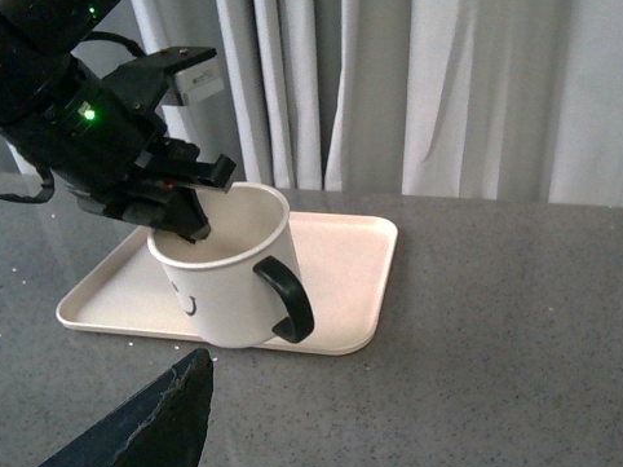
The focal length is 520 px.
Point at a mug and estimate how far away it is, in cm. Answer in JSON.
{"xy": [235, 280], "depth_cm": 33.0}
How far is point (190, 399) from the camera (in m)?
0.09
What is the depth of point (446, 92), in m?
0.57
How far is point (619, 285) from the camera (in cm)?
51.4
